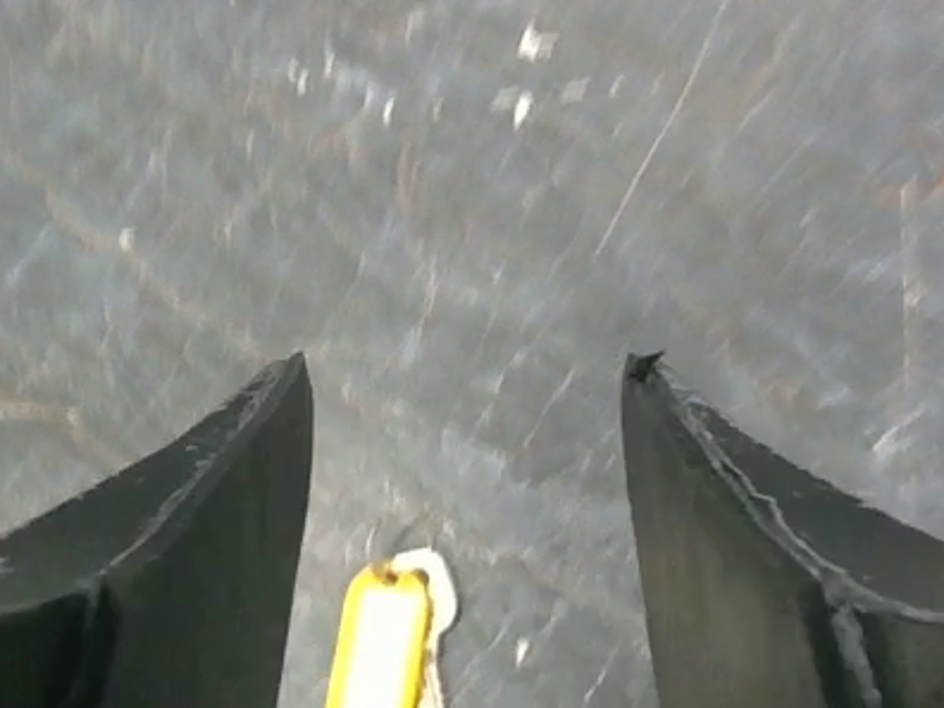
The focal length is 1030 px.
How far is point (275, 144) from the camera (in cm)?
32.5
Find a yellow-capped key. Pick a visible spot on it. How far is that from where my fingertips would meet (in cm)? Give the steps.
Where the fingertips would meet: at (465, 379), depth ≈ 15.0 cm
Yellow-capped key: at (387, 606), depth ≈ 25.8 cm
Ahead = object depth − fingertip depth = 25.8 − 15.0 = 10.8 cm
Right of the fingertips ≈ -2.1 cm
Down from the fingertips ≈ 6.9 cm
Straight-line distance = √(ahead² + right² + down²) = √(10.8² + (-2.1)² + 6.9²) = 13.0 cm
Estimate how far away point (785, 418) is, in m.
0.274
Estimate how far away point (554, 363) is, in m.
0.286
